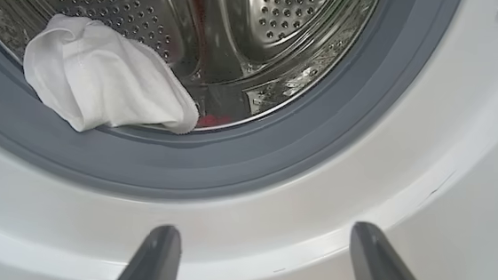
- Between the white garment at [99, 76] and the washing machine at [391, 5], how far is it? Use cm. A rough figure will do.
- Somewhere around 22 centimeters.
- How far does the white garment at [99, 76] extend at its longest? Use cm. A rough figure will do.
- It's 14 centimeters long.
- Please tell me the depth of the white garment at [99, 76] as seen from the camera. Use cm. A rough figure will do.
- That's 33 centimeters.
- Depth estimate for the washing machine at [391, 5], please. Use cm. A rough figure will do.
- 27 centimeters.
